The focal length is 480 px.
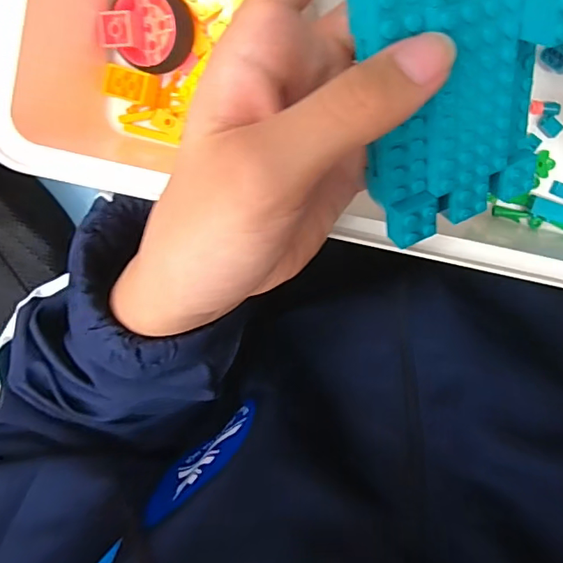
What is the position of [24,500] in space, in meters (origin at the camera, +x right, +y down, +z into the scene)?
(-0.116, 0.098, 0.271)

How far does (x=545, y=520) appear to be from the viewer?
0.664ft

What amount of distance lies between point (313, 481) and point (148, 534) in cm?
7.1

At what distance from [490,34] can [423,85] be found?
35 mm

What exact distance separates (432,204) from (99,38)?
0.176m

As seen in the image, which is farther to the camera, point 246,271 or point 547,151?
point 547,151

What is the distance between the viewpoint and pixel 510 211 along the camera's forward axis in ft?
0.805

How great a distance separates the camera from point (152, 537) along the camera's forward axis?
0.228 metres

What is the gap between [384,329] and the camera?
278 mm

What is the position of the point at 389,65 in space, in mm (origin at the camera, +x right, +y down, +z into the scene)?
(28, -57, 117)

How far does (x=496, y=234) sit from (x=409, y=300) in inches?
2.45

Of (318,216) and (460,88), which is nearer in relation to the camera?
(460,88)

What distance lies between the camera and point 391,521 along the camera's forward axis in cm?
22.7

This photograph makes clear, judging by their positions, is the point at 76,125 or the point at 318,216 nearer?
the point at 318,216

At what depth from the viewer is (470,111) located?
5.57 inches

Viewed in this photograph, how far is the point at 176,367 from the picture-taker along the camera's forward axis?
213mm

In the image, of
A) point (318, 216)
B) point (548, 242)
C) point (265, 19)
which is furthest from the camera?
point (548, 242)

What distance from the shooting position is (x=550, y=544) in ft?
0.652

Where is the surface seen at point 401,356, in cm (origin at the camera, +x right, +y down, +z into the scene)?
(6.8, 3.9, 26.9)

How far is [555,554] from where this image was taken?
19.6 centimetres

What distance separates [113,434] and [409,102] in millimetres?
253

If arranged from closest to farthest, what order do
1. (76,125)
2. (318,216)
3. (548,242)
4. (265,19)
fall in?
1. (265,19)
2. (318,216)
3. (76,125)
4. (548,242)

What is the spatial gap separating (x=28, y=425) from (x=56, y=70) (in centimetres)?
19.3
